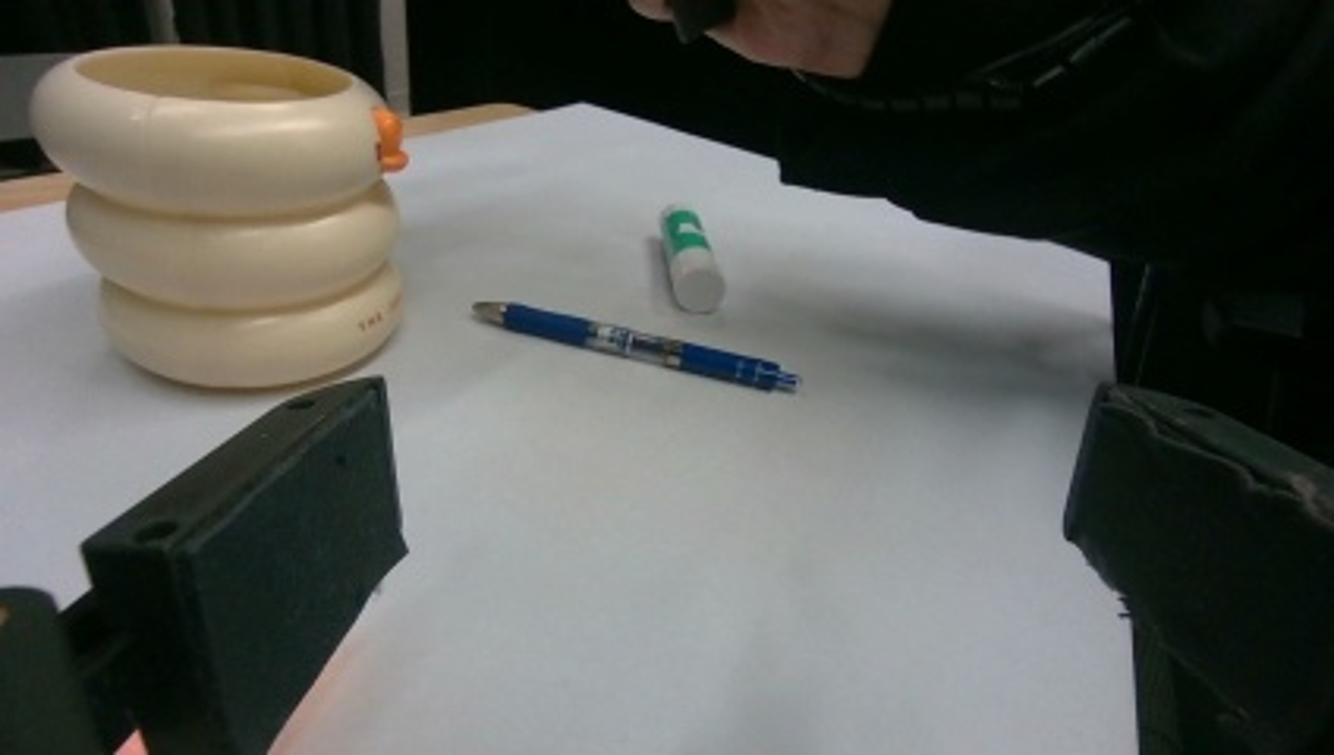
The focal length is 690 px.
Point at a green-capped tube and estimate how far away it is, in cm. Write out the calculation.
Position in the image: (687, 259)
Edges: (664, 266), (713, 254)
Apparent span = sqrt((713 - 664)**2 + (266 - 254)**2) = 50 px
True span ~ 2.6 cm
Depth = focal length * true span / apparent span = 690 * 2.6 / 50 = 35.9 cm
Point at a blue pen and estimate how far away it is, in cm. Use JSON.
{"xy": [640, 344], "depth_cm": 30.2}
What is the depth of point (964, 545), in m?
0.237
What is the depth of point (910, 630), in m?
0.203
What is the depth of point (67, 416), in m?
0.221
